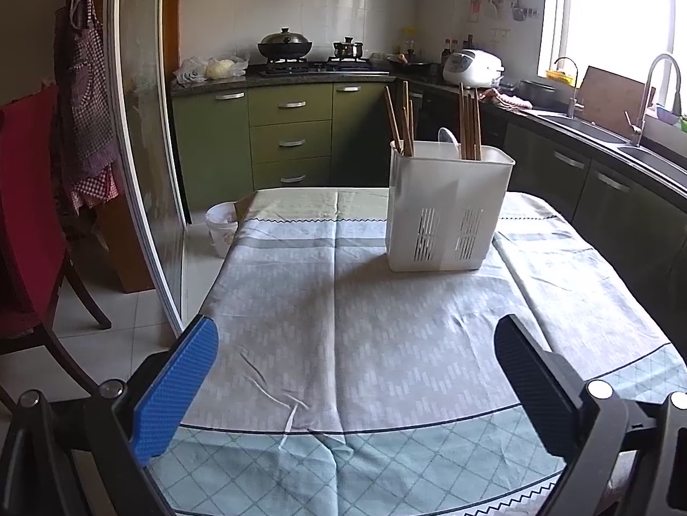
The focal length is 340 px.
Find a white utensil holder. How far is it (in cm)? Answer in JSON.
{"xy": [444, 201], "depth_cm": 37.6}
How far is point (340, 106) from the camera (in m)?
1.813
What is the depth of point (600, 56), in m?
1.208
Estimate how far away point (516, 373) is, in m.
0.090
